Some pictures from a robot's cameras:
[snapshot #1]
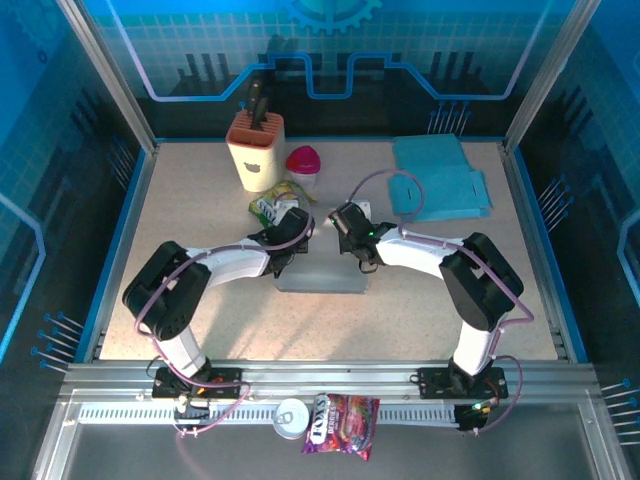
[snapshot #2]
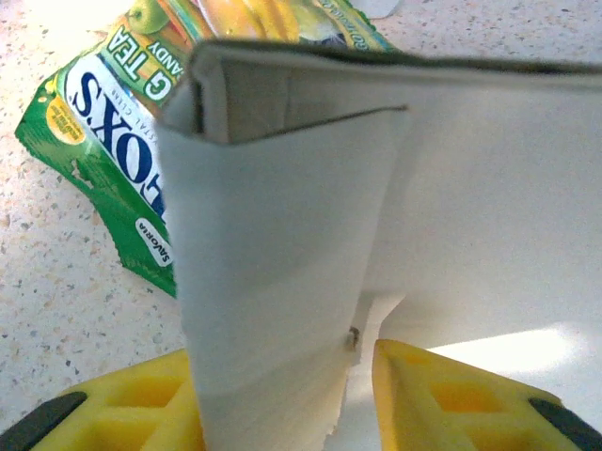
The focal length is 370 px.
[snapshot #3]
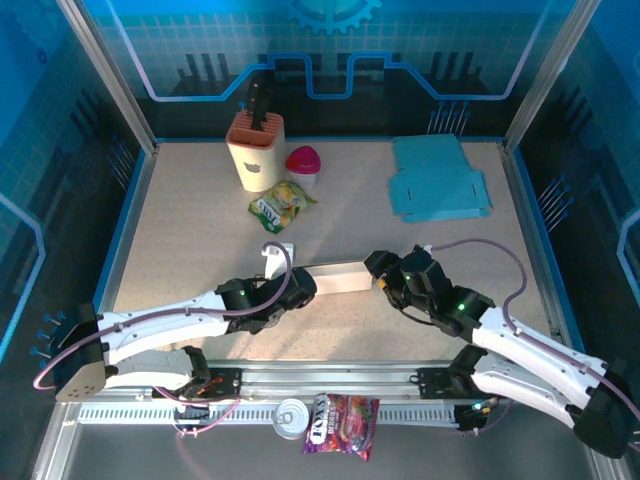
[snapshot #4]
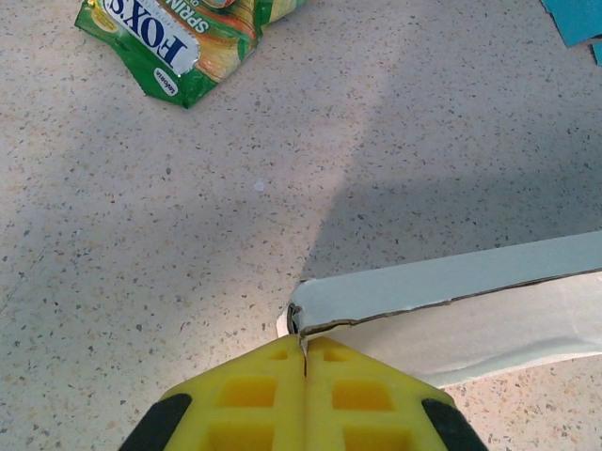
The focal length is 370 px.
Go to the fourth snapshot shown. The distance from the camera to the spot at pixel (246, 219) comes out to 0.245 m.
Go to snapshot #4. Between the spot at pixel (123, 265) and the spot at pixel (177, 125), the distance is 0.108 m.
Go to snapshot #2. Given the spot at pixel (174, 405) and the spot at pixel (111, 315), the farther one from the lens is the spot at pixel (111, 315).
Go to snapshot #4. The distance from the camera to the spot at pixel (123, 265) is 0.227 m.
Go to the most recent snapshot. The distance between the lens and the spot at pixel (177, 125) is 0.267 m.
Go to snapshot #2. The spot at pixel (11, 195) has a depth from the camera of 0.170 m.
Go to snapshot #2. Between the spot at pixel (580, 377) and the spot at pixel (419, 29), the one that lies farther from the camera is the spot at pixel (419, 29).
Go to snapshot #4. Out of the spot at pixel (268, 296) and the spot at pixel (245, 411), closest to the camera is the spot at pixel (245, 411).
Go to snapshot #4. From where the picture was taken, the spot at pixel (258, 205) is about 0.249 m away.
